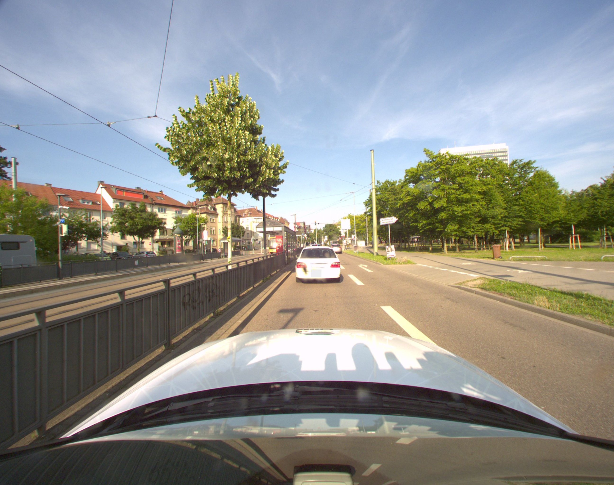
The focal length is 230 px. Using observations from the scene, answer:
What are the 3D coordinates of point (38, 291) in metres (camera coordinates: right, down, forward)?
(-10.82, 1.98, 9.11)

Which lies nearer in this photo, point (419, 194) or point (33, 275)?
point (33, 275)

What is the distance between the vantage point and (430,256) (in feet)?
65.0

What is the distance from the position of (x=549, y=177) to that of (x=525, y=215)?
3836 mm

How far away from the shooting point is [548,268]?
996 centimetres

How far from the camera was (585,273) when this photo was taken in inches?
324

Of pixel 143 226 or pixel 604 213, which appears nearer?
pixel 604 213

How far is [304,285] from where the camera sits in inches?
344

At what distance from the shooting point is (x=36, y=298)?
8641 mm

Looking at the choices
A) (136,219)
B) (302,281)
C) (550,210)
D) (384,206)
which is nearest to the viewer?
(302,281)

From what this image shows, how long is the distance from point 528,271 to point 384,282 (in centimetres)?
623

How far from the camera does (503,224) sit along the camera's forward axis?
21818 mm

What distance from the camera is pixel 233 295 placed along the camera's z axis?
5.64 m

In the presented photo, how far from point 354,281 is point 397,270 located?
5268 mm

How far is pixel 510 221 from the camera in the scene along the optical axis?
71.5ft

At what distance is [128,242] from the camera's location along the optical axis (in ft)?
169

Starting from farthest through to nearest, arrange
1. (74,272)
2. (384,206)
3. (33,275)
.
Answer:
(384,206) > (74,272) > (33,275)

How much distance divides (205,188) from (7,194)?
85.9 ft

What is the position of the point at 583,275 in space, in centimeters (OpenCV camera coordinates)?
(959, 118, 811)

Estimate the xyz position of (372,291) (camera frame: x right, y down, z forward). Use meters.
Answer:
(1.95, 1.59, 7.36)

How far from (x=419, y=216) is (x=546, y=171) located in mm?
11629

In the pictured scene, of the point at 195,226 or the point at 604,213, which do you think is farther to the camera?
the point at 195,226

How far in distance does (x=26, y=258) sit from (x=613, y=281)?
24928 mm
